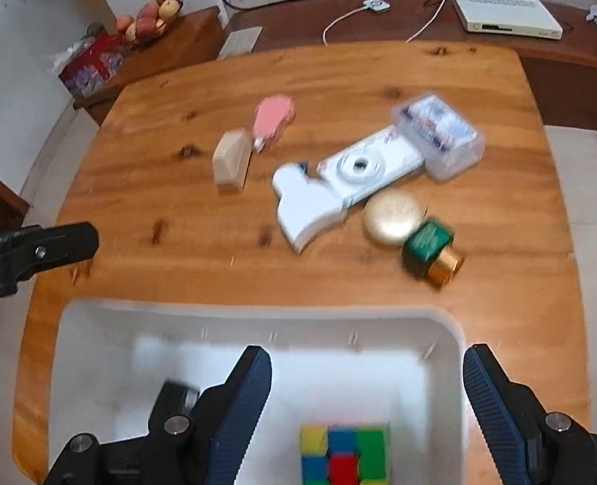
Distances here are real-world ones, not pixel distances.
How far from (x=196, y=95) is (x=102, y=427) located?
42.7 cm

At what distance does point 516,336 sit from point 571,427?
8.09 inches

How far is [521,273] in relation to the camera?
0.827ft

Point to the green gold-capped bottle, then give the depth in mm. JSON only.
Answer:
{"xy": [429, 249], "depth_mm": 246}

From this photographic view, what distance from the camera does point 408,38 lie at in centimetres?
86.0

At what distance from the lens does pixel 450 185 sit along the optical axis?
305 mm

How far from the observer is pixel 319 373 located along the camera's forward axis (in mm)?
261

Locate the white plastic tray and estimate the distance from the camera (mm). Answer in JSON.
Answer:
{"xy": [90, 370], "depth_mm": 269}

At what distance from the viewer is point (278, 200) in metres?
0.345

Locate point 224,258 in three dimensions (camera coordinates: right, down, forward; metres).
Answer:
(-0.070, 0.014, 0.332)

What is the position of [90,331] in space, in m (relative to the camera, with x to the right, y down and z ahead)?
(-0.191, 0.075, 0.278)

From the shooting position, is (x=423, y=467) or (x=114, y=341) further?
(x=114, y=341)

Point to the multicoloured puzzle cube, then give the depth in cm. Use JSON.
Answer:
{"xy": [344, 465], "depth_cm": 18.1}

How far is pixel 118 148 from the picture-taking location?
0.469 metres

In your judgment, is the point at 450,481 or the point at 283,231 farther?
the point at 283,231

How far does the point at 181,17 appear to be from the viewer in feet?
3.539

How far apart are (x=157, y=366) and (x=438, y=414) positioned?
0.242 m

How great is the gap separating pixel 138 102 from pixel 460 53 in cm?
48.7

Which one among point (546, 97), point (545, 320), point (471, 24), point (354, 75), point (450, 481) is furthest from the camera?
point (546, 97)

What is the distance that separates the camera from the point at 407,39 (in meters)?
0.860
